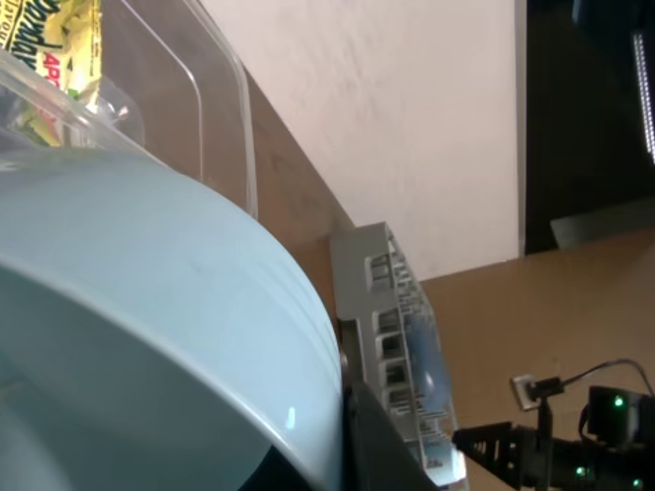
Measured from the camera, the spot at (124, 126) is 319 mm away.
Measured from the camera, the spot at (637, 51) is 652 mm away.
Measured from the camera, the spot at (455, 92) is 669 mm away.
Measured from the camera, the spot at (592, 173) is 926 mm away.
